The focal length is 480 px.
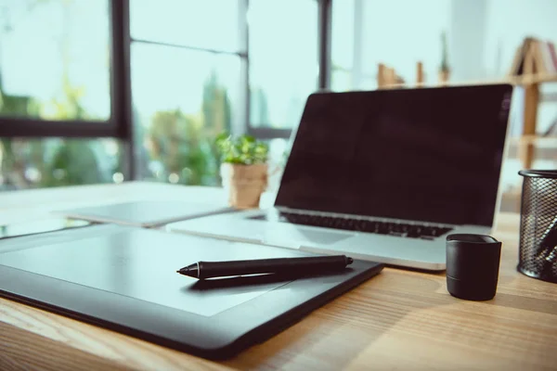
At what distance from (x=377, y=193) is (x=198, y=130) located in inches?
87.0

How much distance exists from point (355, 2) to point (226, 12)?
1.48 m

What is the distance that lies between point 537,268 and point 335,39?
3.95 metres

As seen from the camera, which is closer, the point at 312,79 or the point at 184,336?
the point at 184,336

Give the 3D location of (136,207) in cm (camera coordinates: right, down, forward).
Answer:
(-32, 5, 108)

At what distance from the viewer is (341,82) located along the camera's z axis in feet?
14.4

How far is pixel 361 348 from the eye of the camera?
0.40m

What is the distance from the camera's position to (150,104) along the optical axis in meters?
2.55

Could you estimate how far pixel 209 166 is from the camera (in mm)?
3123

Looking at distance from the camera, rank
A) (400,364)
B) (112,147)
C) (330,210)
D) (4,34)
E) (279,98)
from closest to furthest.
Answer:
(400,364), (330,210), (4,34), (112,147), (279,98)

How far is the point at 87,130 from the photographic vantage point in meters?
2.07

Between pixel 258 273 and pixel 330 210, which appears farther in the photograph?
pixel 330 210

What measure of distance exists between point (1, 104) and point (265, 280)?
1.75m

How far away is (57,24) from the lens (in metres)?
2.10

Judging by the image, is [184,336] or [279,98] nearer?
[184,336]

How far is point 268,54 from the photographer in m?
3.56

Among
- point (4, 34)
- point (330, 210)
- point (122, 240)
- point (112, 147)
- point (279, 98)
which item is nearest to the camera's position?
point (122, 240)

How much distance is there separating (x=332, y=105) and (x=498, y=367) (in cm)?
79

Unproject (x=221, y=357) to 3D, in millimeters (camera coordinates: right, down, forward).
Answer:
(-44, 132, 370)

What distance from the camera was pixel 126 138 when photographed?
2.25m

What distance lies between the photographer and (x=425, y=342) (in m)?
0.41

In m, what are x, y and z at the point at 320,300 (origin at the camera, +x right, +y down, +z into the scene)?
(0.04, 0.12, 0.49)

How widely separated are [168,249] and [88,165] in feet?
5.85
